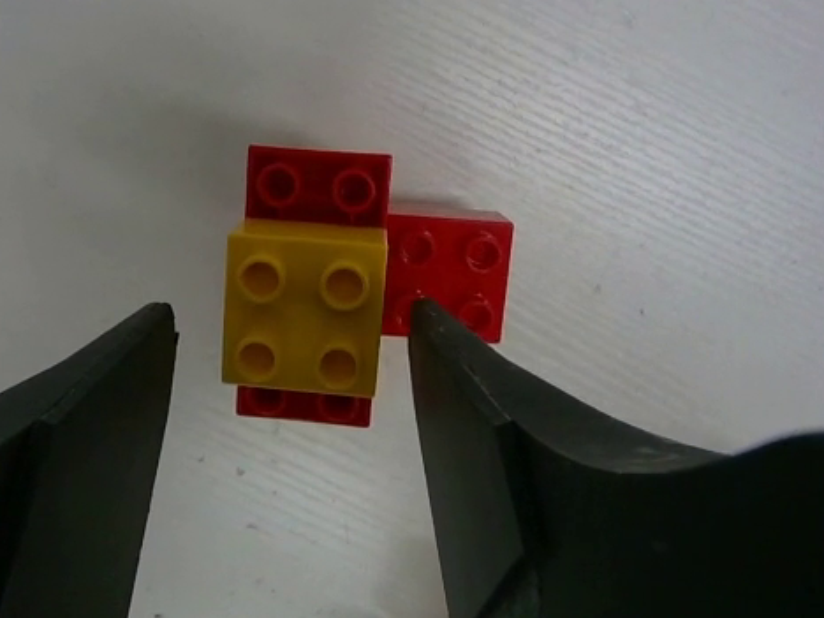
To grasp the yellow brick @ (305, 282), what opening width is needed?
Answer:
about 3.0 centimetres
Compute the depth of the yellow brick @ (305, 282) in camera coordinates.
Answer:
about 13.5 centimetres
